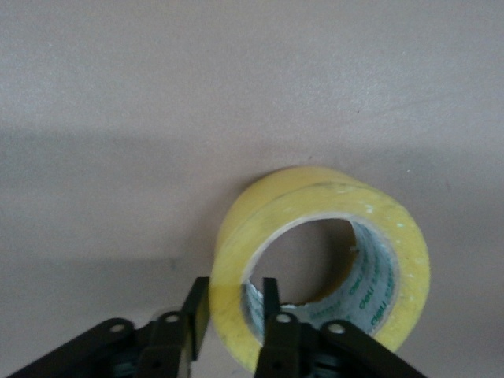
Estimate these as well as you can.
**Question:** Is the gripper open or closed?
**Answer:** Open

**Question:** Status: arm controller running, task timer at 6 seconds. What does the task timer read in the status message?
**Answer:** The task timer reads 6 seconds.

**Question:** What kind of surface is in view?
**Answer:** A plain, smooth greyish surface

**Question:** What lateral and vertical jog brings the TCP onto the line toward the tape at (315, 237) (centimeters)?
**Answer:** right: 4.7 centimetres and up: 3.3 centimetres

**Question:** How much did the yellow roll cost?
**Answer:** I can't tell from the photo what the roll cost.

